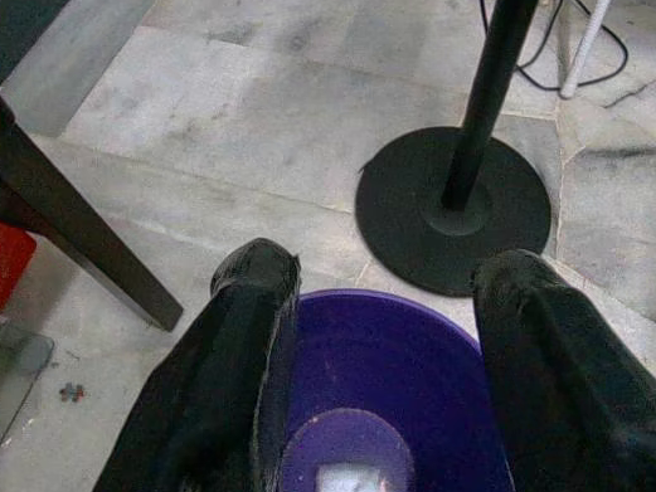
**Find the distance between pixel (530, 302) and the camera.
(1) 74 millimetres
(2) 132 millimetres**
1

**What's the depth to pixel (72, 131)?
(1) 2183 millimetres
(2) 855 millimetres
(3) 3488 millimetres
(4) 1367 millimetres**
2

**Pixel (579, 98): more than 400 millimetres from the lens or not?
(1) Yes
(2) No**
1

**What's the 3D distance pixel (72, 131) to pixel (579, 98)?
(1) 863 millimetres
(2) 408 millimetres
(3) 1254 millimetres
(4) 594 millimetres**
1

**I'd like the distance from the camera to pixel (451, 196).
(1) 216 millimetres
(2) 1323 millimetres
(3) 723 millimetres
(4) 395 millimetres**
3

